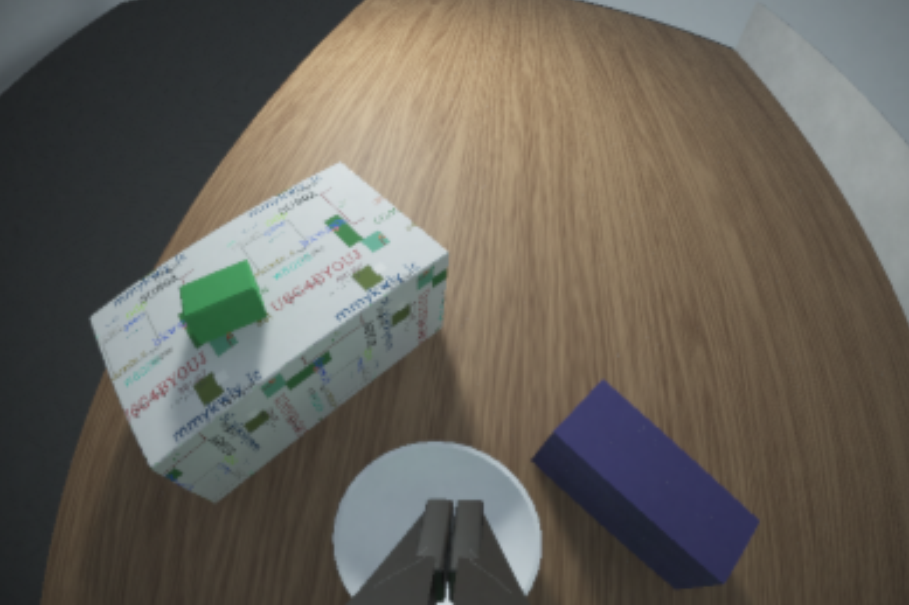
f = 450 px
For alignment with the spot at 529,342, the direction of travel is right.
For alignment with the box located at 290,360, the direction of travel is left.
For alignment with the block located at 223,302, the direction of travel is left.
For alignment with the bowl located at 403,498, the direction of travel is left.
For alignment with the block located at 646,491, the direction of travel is right.
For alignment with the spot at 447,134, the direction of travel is left.
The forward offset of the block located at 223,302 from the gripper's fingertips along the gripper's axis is 7.7 cm.
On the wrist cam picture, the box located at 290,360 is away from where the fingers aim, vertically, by 2.6 cm up.
